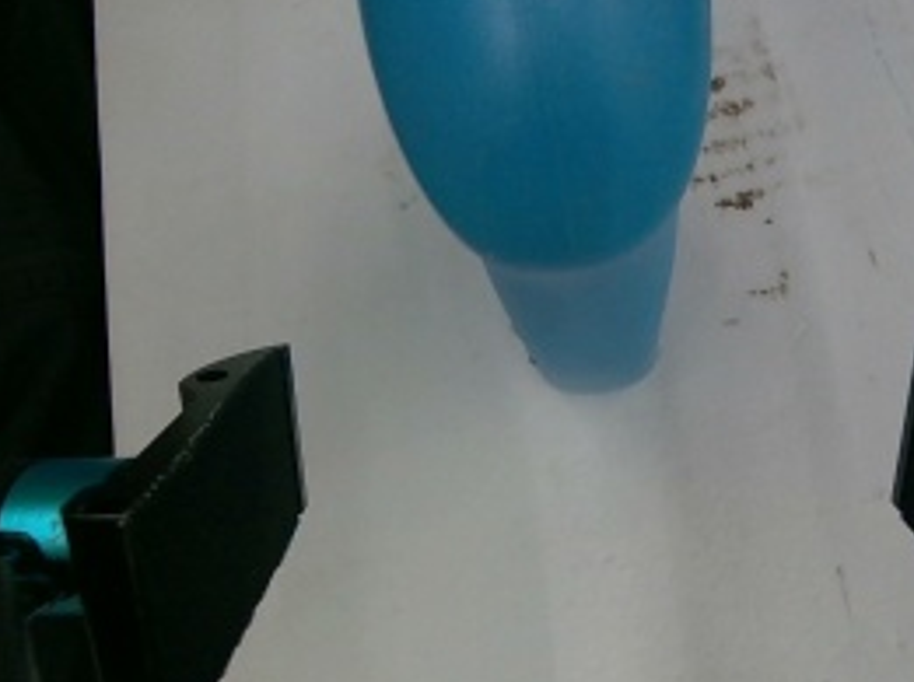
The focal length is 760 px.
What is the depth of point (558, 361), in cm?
20.3
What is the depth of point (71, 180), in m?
0.30
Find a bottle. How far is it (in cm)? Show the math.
Location: (558, 131)
Endpoints: (404, 155), (695, 155)
Apparent size = 695 - 404 = 291 px
Actual size: about 4.3 cm
Depth = focal length * actual size / apparent size = 760 * 4.3 / 291 = 11.2 cm
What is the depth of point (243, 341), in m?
0.28
